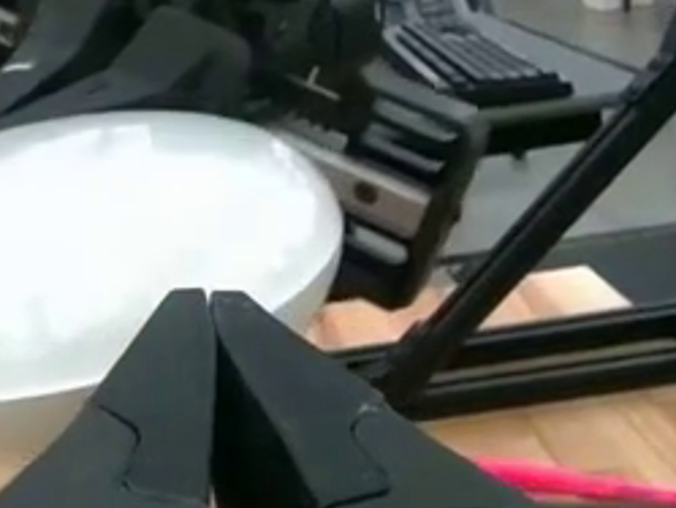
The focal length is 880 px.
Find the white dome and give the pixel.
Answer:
[63, 273]

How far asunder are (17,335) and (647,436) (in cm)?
52.8

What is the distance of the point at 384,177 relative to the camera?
9.48 inches

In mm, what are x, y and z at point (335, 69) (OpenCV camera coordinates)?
(-1, -52, 250)

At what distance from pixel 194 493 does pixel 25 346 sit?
0.07 m

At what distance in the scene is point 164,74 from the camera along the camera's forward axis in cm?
20.9

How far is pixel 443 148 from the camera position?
0.24 metres

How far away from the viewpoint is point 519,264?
587 millimetres

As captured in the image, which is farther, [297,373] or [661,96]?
[661,96]

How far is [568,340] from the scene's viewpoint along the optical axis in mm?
656

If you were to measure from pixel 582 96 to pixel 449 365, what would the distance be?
469 millimetres

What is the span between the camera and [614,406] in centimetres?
62.0

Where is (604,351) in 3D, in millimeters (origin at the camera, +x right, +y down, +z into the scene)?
(172, 64, 651)

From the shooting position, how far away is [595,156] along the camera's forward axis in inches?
22.46

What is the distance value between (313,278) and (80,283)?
0.04 meters

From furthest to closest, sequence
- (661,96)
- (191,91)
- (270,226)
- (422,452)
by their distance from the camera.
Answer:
(661,96)
(191,91)
(270,226)
(422,452)

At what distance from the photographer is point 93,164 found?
0.16 m

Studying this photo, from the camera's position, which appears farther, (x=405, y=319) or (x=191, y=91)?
(x=405, y=319)
